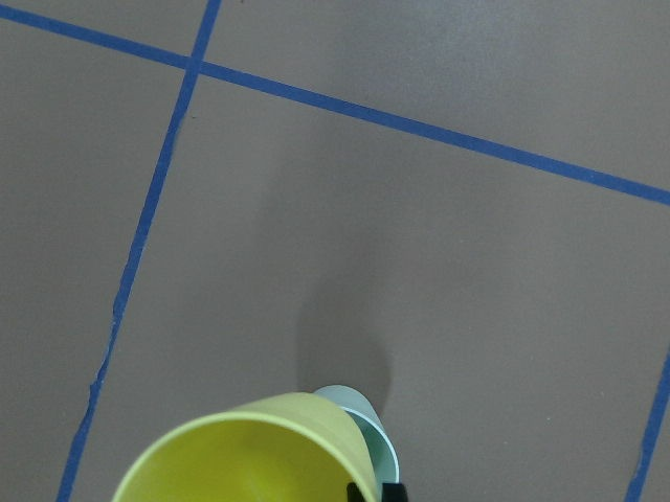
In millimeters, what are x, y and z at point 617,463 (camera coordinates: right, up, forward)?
(207, -158, 352)

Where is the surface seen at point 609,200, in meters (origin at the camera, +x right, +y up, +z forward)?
(0.202, 0.036, 0.356)

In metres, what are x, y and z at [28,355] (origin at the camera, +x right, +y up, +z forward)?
(-0.237, -0.082, 0.372)

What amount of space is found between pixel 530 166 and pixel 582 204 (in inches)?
1.86

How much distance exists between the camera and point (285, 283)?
0.36 metres

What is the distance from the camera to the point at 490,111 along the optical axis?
14.18 inches

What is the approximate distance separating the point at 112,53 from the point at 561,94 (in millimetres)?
343

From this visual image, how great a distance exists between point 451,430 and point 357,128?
9.31 inches

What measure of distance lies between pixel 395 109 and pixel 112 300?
0.853 feet

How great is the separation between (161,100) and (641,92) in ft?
1.18

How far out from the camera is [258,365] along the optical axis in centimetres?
36.5

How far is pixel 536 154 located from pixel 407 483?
0.26 meters

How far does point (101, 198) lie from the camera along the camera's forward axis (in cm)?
37.2

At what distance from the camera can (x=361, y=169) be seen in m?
0.36

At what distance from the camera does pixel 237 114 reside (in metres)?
0.37

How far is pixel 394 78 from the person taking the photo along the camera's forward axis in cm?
36.4

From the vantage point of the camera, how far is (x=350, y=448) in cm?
16.5

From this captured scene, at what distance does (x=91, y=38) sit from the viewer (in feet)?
1.23
